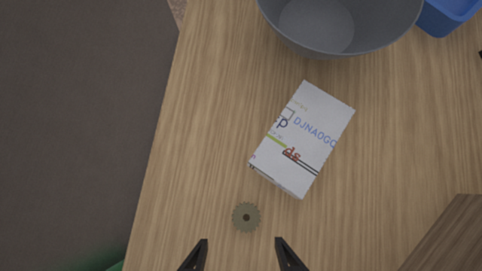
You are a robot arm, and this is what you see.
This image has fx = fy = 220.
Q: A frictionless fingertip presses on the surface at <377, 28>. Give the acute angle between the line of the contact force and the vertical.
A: 59°
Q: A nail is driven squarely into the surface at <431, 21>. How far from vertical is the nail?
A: 90°
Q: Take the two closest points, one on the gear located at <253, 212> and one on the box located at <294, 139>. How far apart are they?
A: 1.1 inches
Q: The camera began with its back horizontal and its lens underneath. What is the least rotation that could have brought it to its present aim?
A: 14°
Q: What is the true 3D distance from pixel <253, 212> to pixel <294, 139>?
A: 3.3 inches
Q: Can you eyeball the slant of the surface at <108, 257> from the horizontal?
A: 90°
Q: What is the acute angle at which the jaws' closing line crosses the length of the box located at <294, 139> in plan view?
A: 54°
